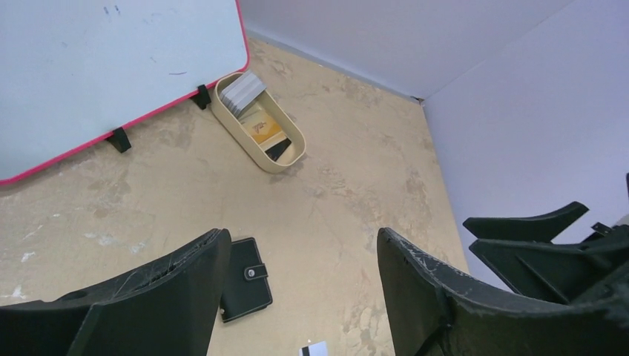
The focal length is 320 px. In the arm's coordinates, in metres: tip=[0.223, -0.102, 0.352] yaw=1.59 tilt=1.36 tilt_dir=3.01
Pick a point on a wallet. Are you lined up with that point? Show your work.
Wallet: at (245, 298)
Going straight down, the gripper lands at: (156, 305)
Error right in the picture ≈ 0.112 m
Error up in the picture ≈ 0.017 m
Picture right, in the arm's axes = (cos(yaw), sin(yaw)) = (cos(1.59), sin(1.59)) = (-0.019, 1.000)
Picture up, in the arm's axes = (-sin(yaw), cos(yaw)) = (-1.000, -0.019)
Move = error right · picture right + error up · picture up = 0.112 · (-0.019, 1.000) + 0.017 · (-1.000, -0.019) = (-0.019, 0.112) m
New position = tip + move = (0.223, -0.102) + (-0.019, 0.112) = (0.204, 0.010) m
Distance to move = √((-0.019)² + 0.112²) = 0.114 m
Lined up (within 0.02 m)? 0.114 ≥ 0.02, so no
